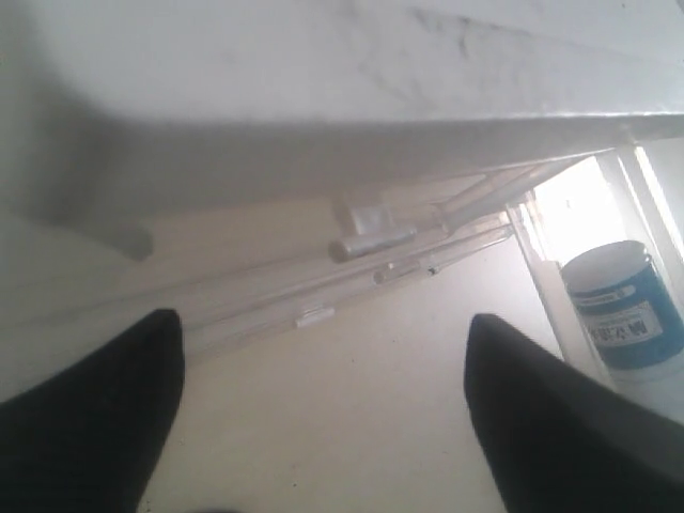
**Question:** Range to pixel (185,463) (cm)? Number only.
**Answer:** 26.2

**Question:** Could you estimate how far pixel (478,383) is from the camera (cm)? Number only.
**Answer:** 11.4

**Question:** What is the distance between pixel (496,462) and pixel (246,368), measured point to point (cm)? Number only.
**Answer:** 21.6

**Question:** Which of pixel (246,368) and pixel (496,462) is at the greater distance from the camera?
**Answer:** pixel (246,368)

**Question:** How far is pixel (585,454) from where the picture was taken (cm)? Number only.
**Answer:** 7.3

